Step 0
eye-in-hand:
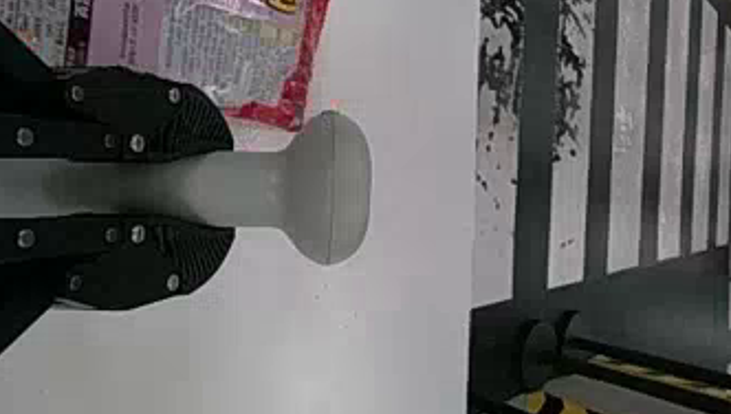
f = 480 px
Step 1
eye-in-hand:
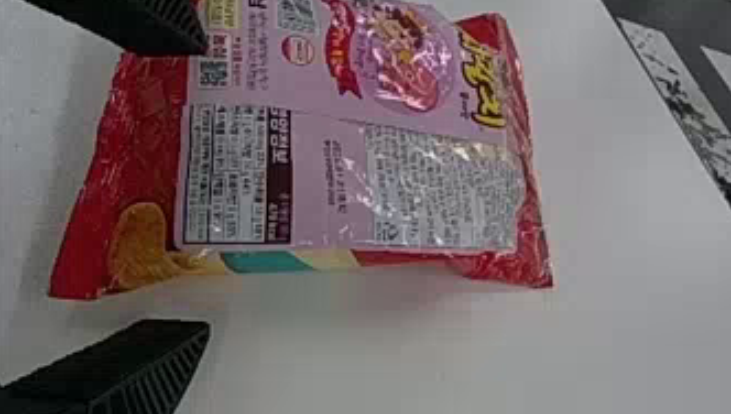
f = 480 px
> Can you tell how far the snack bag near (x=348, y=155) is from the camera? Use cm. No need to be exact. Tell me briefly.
Approximately 21 centimeters.
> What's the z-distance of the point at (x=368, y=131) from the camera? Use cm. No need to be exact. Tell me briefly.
21 centimeters.
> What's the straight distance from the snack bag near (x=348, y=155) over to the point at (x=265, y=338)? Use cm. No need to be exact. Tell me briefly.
About 8 centimeters.
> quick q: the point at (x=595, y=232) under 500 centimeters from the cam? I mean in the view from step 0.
Yep.
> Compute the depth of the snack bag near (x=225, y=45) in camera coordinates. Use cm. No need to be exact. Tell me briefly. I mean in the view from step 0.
Its depth is about 30 centimeters.
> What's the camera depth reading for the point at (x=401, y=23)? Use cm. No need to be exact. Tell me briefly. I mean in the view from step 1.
It's about 24 centimeters away.
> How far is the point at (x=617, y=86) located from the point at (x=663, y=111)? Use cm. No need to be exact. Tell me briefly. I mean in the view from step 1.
Roughly 6 centimeters in a straight line.
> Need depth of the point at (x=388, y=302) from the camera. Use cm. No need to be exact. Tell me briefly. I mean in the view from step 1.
The depth is 23 centimeters.
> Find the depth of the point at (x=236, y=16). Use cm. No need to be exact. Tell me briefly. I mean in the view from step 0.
30 centimeters.
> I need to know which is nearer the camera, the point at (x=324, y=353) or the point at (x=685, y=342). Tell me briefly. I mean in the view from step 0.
Should be the point at (x=324, y=353).
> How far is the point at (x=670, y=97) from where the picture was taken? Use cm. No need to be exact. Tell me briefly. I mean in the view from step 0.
Its depth is about 343 centimeters.
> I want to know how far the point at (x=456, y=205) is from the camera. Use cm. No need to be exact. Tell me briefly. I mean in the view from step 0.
Estimated at 54 centimeters.
